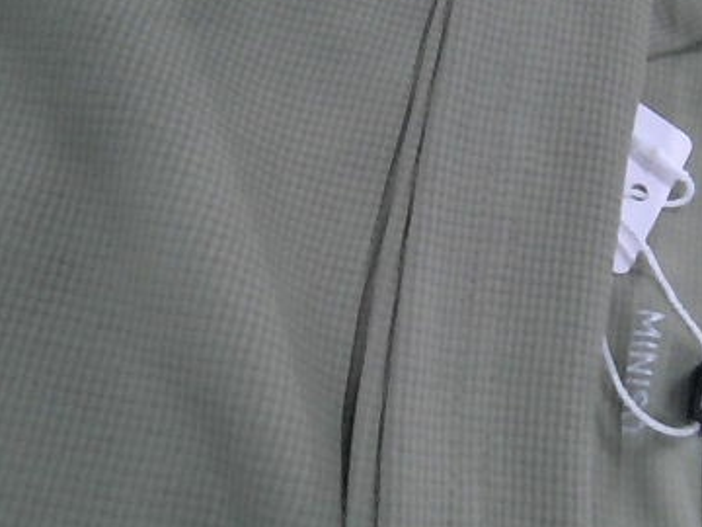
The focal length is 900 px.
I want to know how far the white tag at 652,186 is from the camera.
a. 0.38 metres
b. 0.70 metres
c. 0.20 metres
c.
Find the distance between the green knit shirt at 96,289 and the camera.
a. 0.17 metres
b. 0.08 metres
a.
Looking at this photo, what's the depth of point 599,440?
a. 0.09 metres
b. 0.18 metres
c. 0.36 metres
b.
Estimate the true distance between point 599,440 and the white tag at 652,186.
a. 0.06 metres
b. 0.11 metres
a.
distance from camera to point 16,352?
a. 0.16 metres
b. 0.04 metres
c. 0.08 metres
a.
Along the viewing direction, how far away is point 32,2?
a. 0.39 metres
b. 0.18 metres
b.
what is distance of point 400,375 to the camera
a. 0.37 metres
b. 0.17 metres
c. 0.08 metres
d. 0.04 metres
b.
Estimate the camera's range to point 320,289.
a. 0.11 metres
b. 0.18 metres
b.
